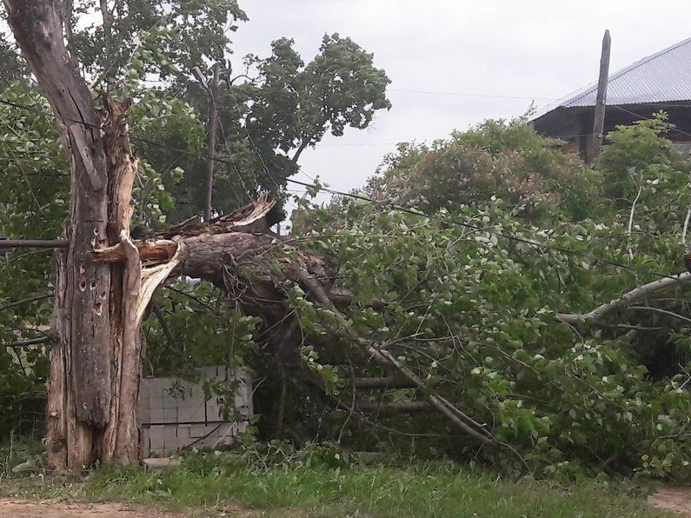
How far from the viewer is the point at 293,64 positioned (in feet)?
113

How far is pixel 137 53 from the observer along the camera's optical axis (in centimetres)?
1174

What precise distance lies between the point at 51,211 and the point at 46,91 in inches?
64.5

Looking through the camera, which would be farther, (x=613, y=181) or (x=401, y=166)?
(x=401, y=166)

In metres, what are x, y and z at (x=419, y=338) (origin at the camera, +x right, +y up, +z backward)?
(0.58, -0.62, -10.27)

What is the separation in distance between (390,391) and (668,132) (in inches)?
751

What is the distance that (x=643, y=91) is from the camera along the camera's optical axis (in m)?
28.1

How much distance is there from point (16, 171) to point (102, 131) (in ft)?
6.33

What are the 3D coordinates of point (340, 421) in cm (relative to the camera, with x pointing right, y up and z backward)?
(-4, -128, -1037)

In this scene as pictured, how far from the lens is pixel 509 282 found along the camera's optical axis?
10270 millimetres

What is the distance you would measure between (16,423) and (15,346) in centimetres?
67

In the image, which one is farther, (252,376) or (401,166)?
(401,166)

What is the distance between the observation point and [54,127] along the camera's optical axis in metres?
11.2

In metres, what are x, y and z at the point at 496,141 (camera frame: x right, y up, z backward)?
(2.89, 2.25, -25.04)

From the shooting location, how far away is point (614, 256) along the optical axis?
11.3 m

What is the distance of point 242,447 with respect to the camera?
9.85 m

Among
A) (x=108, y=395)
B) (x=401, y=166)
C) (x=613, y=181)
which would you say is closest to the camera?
(x=108, y=395)

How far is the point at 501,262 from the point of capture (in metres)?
10.4

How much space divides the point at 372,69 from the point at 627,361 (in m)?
23.9

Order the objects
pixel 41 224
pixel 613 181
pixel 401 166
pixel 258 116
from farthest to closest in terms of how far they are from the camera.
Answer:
pixel 258 116
pixel 401 166
pixel 613 181
pixel 41 224

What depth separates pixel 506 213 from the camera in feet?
39.1

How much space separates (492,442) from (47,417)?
328 centimetres

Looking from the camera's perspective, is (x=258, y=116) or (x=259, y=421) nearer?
(x=259, y=421)
